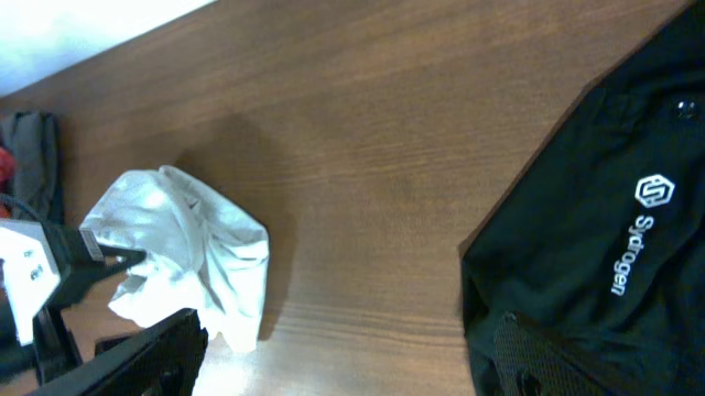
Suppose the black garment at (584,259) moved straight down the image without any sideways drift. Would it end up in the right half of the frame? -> Yes.
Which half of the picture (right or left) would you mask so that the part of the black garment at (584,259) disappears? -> Right.
